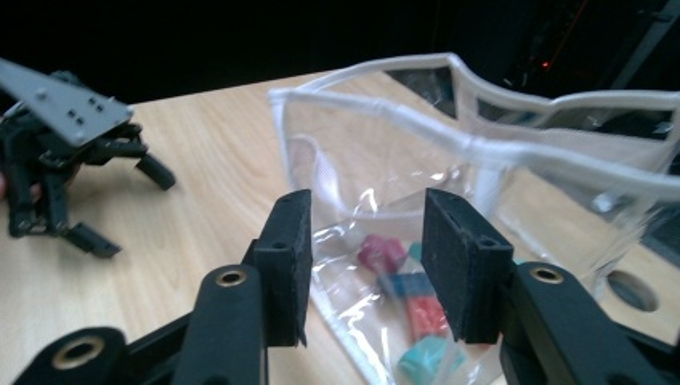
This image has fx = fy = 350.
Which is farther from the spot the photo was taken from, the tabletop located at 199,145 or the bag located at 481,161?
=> the tabletop
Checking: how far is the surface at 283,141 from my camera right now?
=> 10.3 inches
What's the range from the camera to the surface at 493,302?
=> 2.9 inches
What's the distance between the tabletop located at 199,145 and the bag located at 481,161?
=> 15.1 inches
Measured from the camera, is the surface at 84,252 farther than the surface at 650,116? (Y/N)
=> Y
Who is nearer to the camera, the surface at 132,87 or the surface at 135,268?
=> the surface at 135,268
